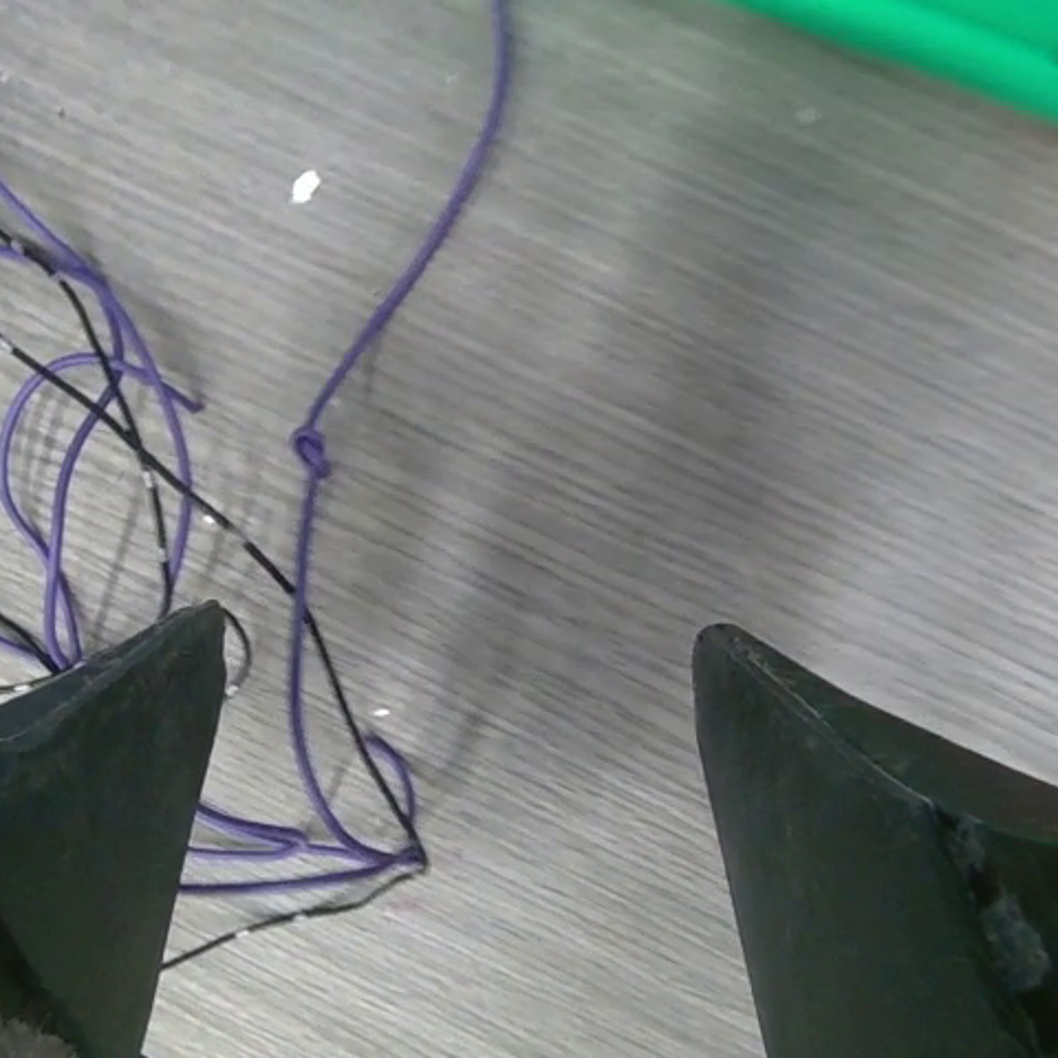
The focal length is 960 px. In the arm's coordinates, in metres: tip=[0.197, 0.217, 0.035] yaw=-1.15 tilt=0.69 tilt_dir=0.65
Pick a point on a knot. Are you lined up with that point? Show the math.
Knot: at (307, 441)
Where the gripper would land, going straight down: (482, 593)
Offset right in the picture ≈ -0.033 m
Offset up in the picture ≈ 0.027 m
Picture right, in the arm's axes = (cos(yaw), sin(yaw)) = (cos(-1.15), sin(-1.15)) = (0.408, -0.913)
Picture up, in the arm's axes = (-sin(yaw), cos(yaw)) = (0.913, 0.408)
Move = offset right × picture right + offset up × picture up = -0.033 × (0.408, -0.913) + 0.027 × (0.913, 0.408) = (0.011, 0.041) m
Target = tip + move = (0.197, 0.217) + (0.011, 0.041) = (0.208, 0.258) m
Distance to move = √(0.011² + 0.041²) = 0.042 m
Lined up (within 0.02 m)? 0.042 ≥ 0.02, so no
